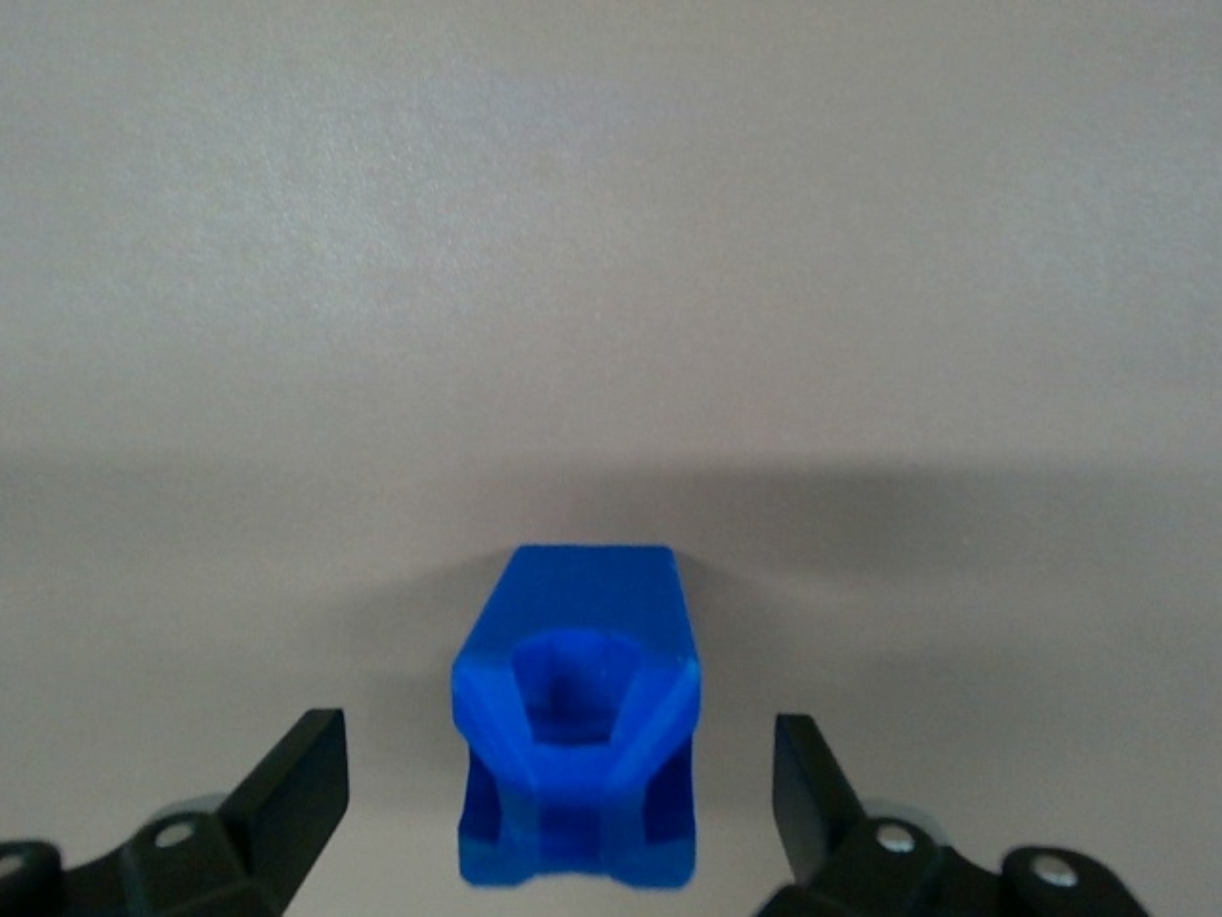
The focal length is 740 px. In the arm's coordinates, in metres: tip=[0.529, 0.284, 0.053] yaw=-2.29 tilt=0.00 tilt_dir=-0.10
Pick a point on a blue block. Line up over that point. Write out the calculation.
Blue block: at (575, 686)
Going straight down, the gripper lands at: (573, 712)
Error right in the image ≈ 0.001 m
Error up in the image ≈ 0.011 m
Image right, in the arm's axes = (cos(yaw), sin(yaw)) = (cos(-2.29), sin(-2.29)) = (-0.659, -0.752)
Image up, in the arm's axes = (-sin(yaw), cos(yaw)) = (0.752, -0.659)
Move = error right × image right + error up × image up = 0.001 × (-0.659, -0.752) + 0.011 × (0.752, -0.659) = (0.008, -0.008) m
Target = tip + move = (0.529, 0.284) + (0.008, -0.008) = (0.537, 0.276) m
Distance to move = √(0.008² + (-0.008)²) = 0.011 m
Lined up before moving (within 0.02 m)? 0.011 < 0.02, so yes
